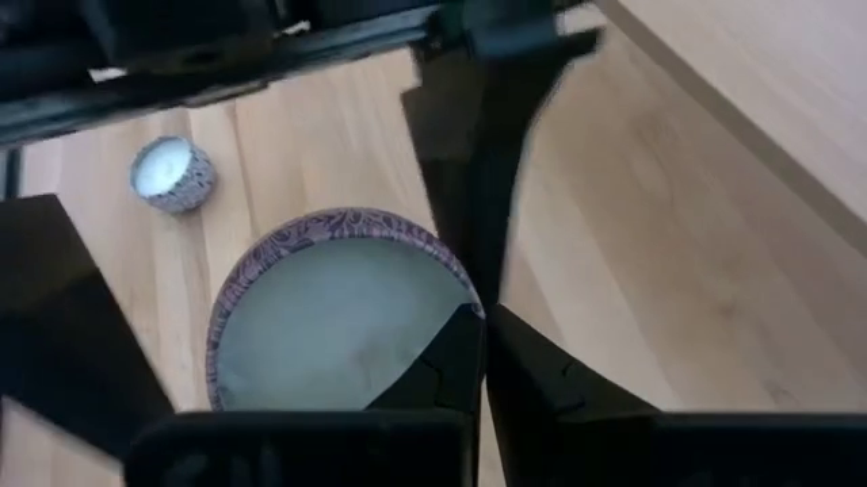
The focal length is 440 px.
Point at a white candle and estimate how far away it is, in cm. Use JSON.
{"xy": [164, 164], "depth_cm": 35.4}
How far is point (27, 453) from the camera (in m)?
0.33
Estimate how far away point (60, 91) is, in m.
0.07
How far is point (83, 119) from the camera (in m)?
0.08
